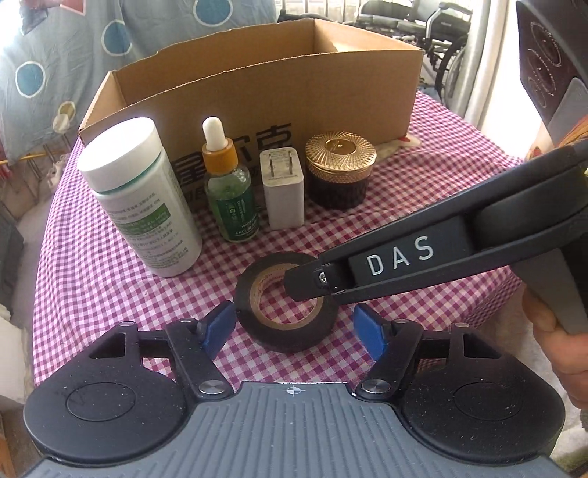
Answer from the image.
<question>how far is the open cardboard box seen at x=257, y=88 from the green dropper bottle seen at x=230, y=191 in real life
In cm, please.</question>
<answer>7.5 cm</answer>
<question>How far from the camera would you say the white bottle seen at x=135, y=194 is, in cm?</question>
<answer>12.4 cm</answer>
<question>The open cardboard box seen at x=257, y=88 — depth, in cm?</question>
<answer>16.5 cm</answer>
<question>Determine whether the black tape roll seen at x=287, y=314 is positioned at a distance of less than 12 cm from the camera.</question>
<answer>Nope</answer>
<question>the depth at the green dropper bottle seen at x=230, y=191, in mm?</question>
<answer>160 mm</answer>
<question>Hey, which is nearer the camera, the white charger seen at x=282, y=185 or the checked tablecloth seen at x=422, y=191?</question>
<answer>The white charger</answer>
